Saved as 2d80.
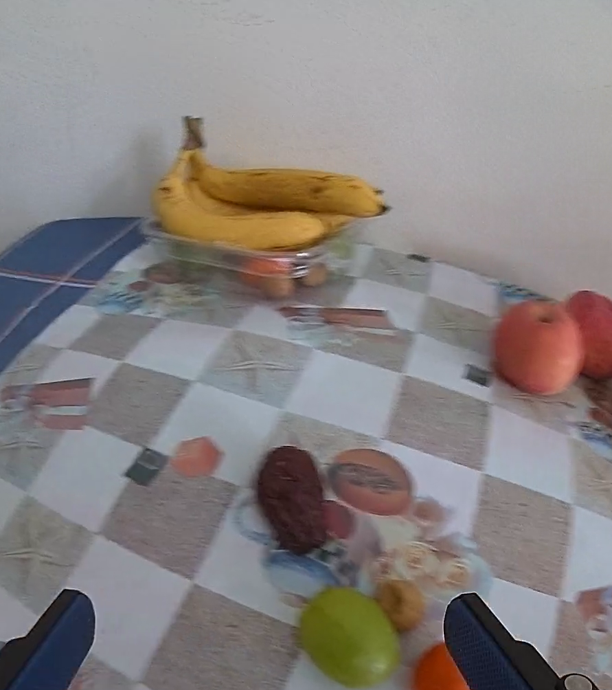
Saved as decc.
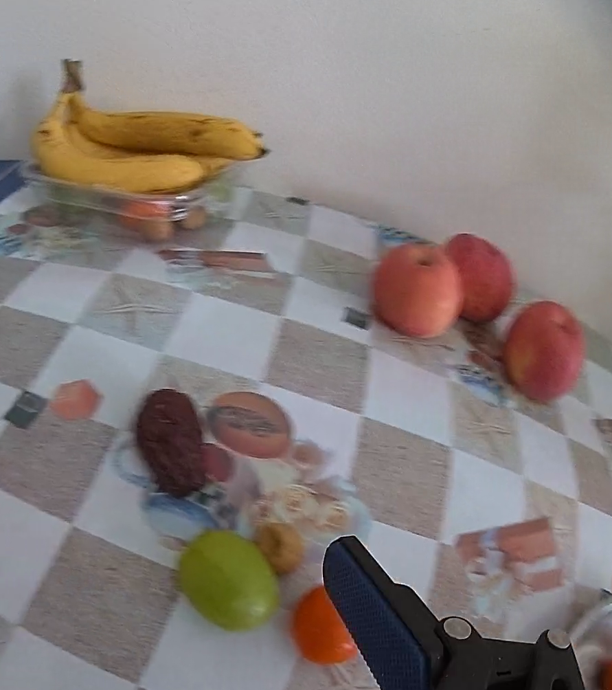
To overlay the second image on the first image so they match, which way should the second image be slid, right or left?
right
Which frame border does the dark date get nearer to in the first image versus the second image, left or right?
right
